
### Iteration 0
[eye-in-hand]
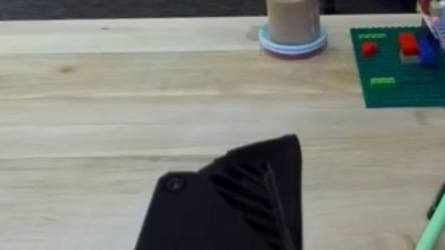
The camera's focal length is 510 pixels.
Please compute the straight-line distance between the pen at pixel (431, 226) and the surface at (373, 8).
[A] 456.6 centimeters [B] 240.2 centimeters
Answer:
B
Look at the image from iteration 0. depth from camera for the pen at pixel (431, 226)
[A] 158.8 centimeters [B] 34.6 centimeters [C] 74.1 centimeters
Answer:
B
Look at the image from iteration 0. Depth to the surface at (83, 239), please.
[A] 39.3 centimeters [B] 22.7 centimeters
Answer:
A

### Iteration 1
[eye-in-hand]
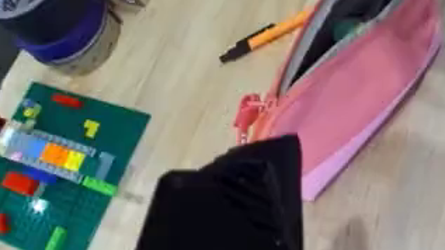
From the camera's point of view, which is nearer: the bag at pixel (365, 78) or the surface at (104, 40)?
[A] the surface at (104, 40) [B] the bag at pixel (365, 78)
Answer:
B
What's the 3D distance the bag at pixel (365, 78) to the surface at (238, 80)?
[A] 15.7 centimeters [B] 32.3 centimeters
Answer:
A
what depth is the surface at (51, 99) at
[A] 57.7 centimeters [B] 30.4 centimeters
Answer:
A
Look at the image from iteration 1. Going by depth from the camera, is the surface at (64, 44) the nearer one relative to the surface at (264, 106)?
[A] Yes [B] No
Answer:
B
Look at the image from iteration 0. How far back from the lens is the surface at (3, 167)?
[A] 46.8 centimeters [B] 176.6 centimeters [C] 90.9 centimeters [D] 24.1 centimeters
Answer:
A
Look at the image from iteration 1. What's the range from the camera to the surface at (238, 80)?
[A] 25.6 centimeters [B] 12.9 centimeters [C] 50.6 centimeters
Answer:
C
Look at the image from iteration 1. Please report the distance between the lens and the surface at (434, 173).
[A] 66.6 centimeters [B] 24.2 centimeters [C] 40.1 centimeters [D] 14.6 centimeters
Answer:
C
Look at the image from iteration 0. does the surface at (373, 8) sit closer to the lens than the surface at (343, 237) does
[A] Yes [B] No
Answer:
B
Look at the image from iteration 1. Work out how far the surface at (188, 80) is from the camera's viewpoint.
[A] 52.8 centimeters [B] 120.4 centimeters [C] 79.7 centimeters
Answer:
A
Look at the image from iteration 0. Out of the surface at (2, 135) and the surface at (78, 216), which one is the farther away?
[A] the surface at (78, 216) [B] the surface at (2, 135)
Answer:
B
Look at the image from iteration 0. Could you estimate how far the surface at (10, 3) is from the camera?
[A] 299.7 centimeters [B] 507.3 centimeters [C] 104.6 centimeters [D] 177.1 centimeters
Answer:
A
